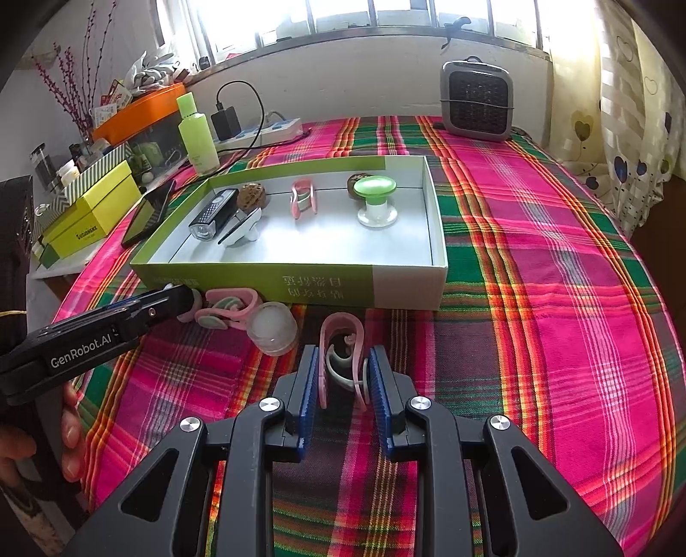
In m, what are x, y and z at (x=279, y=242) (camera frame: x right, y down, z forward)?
(-0.050, -0.037, 0.209)

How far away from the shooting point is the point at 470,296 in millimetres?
148

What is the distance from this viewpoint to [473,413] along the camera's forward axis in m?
0.105

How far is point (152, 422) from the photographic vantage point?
119 millimetres

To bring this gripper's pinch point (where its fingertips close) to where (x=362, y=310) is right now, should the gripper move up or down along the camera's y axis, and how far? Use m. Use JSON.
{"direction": "up", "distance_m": 0.023}

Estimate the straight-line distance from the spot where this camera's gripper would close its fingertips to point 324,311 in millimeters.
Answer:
37

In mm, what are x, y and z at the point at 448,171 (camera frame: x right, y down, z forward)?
(119, -129, 255)

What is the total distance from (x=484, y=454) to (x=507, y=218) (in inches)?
7.92

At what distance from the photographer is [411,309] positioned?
0.147 metres

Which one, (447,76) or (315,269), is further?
(447,76)

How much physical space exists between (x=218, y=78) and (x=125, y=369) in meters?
0.701

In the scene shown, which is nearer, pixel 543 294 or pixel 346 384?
pixel 346 384

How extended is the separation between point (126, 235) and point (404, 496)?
42.7 centimetres

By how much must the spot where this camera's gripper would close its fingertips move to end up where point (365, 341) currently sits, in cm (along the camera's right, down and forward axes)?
(1.3, -0.7, 1.2)

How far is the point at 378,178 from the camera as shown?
193mm

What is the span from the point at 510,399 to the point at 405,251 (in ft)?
0.390

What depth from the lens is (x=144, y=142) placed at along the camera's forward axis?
1.400 feet

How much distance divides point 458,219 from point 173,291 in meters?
0.219

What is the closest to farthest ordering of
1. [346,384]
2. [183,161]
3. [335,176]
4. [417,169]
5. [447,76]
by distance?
1. [346,384]
2. [417,169]
3. [335,176]
4. [447,76]
5. [183,161]

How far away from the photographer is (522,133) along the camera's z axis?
361 millimetres

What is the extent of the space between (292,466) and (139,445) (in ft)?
0.350

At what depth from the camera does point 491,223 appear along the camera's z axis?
188 mm

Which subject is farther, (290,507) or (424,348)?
(424,348)

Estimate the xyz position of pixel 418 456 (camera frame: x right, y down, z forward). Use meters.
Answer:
(0.023, 0.050, 0.064)

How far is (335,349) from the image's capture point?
125 millimetres

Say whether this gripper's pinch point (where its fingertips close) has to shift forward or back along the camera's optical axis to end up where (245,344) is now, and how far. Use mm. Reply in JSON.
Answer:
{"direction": "forward", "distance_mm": 22}

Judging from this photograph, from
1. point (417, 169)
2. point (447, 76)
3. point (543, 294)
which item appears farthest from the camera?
point (447, 76)
